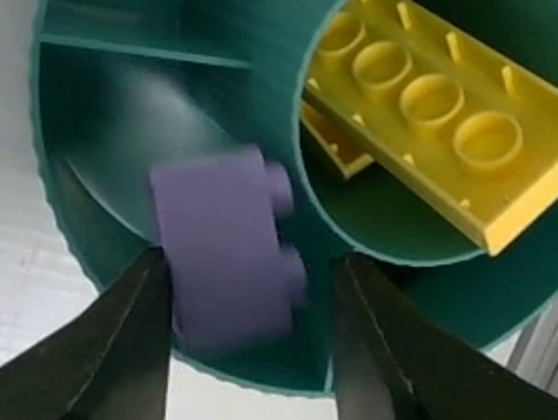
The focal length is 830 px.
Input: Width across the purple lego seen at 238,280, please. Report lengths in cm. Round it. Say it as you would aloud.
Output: Two centimetres.
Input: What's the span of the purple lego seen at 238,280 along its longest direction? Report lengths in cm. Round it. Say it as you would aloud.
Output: Three centimetres.
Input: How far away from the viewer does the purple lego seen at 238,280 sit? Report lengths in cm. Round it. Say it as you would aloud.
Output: Fourteen centimetres.
